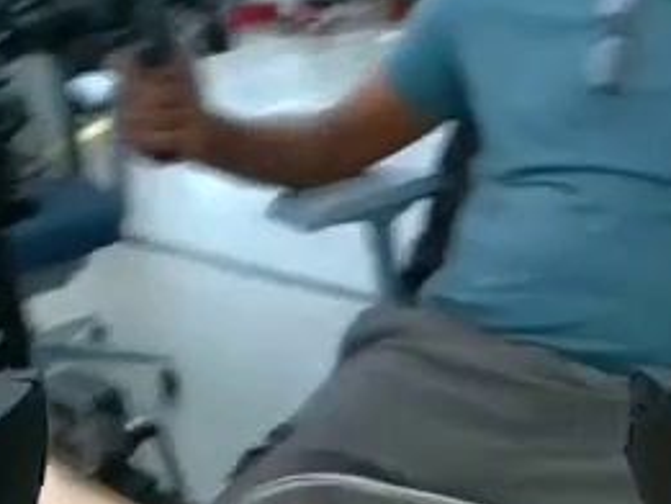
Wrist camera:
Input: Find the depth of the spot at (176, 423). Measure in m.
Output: approximately 2.071 m
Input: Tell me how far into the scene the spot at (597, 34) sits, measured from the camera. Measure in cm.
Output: approximately 76.4 cm
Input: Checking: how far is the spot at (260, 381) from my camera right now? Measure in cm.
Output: approximately 225.7 cm
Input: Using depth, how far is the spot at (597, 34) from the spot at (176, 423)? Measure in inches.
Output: approximately 62.3 in
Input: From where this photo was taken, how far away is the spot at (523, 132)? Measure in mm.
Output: approximately 815 mm
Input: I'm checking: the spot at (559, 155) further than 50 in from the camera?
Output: no
